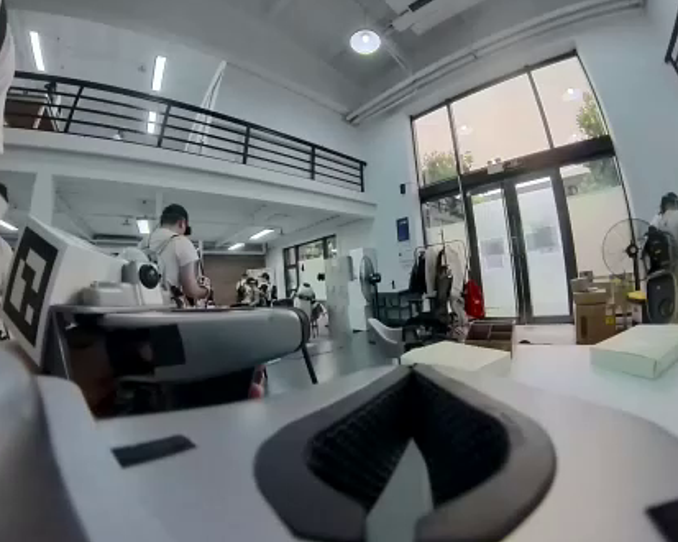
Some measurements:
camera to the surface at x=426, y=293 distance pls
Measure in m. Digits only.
4.00

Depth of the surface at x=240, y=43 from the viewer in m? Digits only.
3.45

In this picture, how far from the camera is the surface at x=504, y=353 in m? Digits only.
0.69

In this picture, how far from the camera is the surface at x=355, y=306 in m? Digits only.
5.07

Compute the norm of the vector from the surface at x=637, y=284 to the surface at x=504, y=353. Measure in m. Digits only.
3.19

